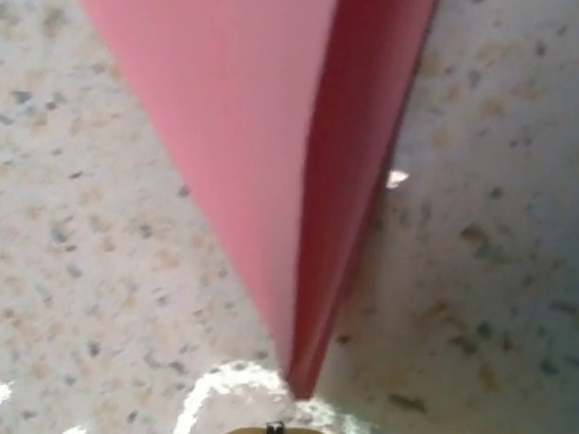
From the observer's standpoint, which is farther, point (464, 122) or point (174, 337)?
point (174, 337)

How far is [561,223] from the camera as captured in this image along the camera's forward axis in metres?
0.072

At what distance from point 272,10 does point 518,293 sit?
0.044 metres

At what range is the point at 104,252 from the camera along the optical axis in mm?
112

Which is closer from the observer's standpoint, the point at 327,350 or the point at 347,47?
the point at 347,47

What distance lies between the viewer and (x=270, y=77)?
0.240 feet

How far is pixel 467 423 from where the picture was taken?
0.089 metres

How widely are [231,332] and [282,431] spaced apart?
2.2 centimetres

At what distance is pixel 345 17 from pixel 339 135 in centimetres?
1.3

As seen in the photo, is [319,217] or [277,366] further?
[277,366]

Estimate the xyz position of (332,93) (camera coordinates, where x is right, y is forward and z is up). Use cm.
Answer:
(0.5, 7.1, 1.4)

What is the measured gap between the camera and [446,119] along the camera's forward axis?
0.074m

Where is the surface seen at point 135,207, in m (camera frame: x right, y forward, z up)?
(-0.025, 0.104, 0.002)

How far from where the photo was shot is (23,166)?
0.114 m

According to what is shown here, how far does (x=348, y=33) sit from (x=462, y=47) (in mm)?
13

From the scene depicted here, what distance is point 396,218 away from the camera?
0.082 meters

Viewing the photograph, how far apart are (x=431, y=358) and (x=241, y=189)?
3.5 cm

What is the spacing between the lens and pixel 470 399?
0.087 m

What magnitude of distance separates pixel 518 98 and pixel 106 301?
8.1cm

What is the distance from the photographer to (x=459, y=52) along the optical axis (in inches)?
2.75

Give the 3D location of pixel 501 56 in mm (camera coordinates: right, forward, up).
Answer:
(22, 68, 17)
